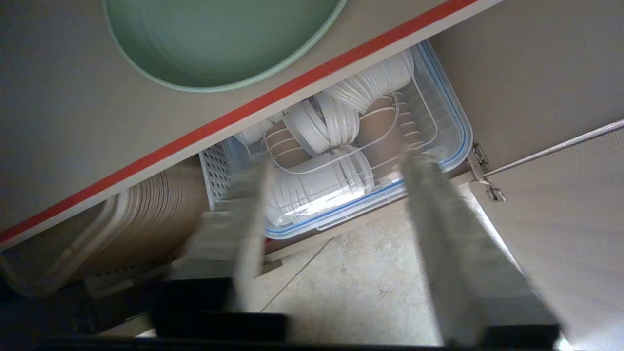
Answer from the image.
Pixel (326, 112) vs pixel (327, 274): is the first one farther from the camera? no
What is the depth separation between pixel (111, 140) and pixel (325, 121), the farther of the two? I need it in meters. 0.17 m
Does pixel (344, 88) or pixel (222, 126) sit farther from the camera? pixel (344, 88)
what depth is pixel (315, 242) at
I need it in meters. 0.63 m
Pixel (326, 112) from pixel (111, 140), distance? I need it in meters. 0.26 m
Checking: how far is pixel (315, 242) from pixel (327, 274)? I need it in meters. 0.12 m
